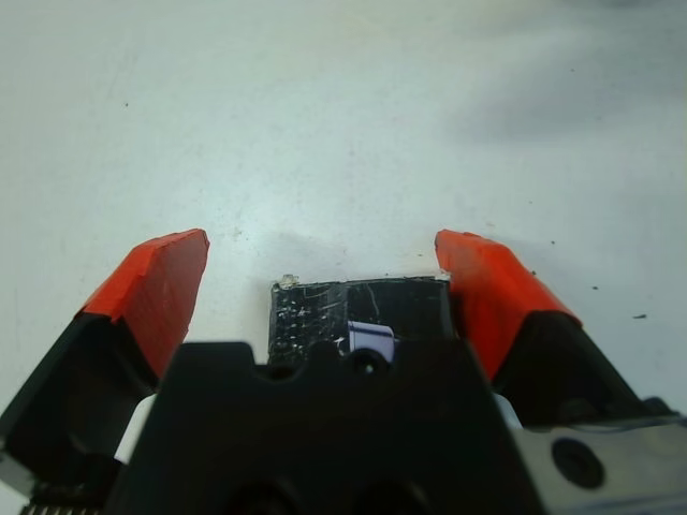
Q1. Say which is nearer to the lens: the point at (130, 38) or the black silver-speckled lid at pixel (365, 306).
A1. The black silver-speckled lid at pixel (365, 306)

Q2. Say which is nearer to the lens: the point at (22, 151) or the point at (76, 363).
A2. The point at (76, 363)

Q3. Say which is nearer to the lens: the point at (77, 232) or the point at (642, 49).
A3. The point at (642, 49)

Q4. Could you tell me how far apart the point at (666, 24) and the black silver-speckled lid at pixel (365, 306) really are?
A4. 0.175 m

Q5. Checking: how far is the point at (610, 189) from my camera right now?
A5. 0.114 m

